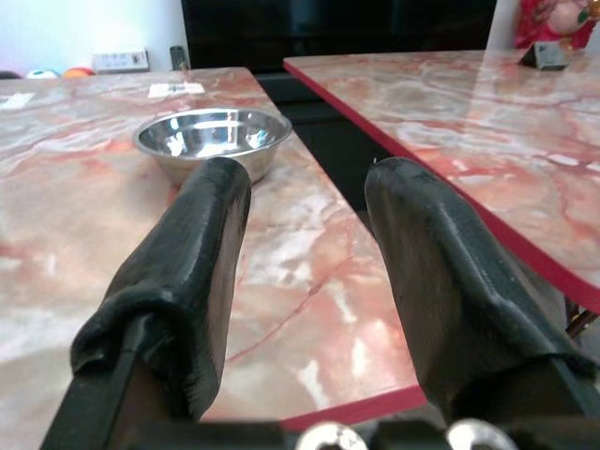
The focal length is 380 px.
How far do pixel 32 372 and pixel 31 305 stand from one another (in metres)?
0.056

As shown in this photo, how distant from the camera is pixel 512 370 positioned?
0.217 feet

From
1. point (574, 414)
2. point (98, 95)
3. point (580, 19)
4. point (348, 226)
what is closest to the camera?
point (574, 414)

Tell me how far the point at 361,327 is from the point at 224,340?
0.153 m

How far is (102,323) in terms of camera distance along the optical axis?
0.203 ft

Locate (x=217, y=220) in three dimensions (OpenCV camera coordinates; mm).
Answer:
(-14, 0, 67)

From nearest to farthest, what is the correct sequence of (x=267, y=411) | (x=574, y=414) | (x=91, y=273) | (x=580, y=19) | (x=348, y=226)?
1. (x=574, y=414)
2. (x=267, y=411)
3. (x=91, y=273)
4. (x=348, y=226)
5. (x=580, y=19)

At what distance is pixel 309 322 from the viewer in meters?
0.222

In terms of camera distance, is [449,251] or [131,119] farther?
[131,119]

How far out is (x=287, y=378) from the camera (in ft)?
0.624

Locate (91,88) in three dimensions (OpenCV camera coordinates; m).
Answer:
(-0.414, -0.264, 0.759)

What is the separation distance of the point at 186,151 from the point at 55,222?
144 millimetres

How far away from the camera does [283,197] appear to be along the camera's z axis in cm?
35.3

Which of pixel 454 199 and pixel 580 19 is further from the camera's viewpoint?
pixel 580 19

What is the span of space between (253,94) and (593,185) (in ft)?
1.793

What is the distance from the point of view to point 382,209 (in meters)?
0.095

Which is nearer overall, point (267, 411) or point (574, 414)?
point (574, 414)

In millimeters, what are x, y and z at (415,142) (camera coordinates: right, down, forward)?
(138, -92, 447)

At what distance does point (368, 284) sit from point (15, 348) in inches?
8.10

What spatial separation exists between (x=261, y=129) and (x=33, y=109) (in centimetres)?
46.1

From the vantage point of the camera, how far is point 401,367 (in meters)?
0.195

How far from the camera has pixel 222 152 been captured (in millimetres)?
417

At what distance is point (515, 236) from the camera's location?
289mm
